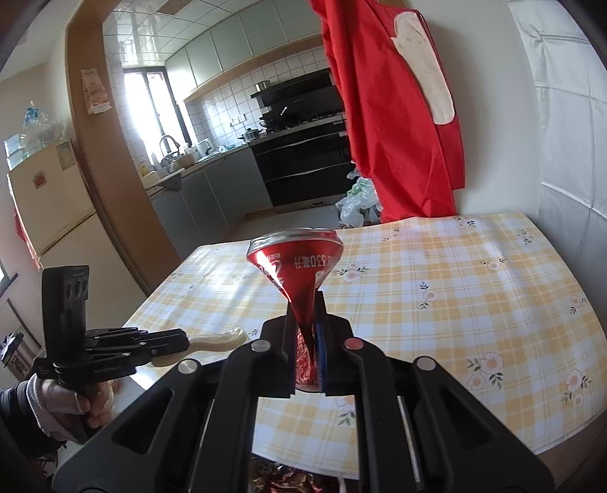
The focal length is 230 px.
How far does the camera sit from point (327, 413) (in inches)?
10.15

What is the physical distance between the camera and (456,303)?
33.6cm

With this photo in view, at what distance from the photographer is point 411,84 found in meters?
0.392

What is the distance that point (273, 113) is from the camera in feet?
7.063

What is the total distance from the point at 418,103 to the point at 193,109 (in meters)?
2.973

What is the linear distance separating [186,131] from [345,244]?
2.835 metres

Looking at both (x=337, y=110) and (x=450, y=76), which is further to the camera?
(x=337, y=110)

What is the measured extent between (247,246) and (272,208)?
163.9 cm

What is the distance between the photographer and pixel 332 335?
0.085 meters

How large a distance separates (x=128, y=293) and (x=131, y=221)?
438mm

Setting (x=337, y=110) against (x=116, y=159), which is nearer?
(x=116, y=159)

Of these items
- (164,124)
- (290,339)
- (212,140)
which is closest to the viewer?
(290,339)

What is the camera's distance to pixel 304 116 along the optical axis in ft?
7.095

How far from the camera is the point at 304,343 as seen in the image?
96 millimetres

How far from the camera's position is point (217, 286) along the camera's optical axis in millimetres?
621

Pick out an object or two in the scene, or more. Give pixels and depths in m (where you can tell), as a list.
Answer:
- blown-out kitchen window (142, 113)
- white wall tiles (227, 98): 2.344 m

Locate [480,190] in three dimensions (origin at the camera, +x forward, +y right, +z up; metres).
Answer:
(0.490, 0.477, 0.141)

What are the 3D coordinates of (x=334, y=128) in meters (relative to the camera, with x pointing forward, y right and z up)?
(1.784, 0.254, 0.960)
